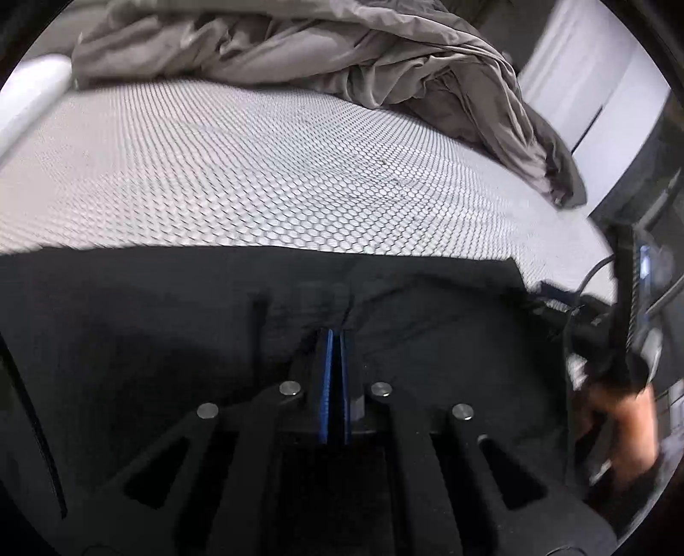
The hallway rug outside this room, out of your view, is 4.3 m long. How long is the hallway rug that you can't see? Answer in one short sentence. The hallway rug is 4.3 m long.
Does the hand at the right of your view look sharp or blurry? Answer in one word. Blurry
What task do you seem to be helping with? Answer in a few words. Handling black cloth on a bed
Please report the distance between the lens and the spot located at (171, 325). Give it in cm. 11.7cm
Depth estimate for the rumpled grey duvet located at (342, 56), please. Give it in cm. 33.6cm
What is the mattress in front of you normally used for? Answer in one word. Sleeping
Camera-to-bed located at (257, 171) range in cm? 22.2cm
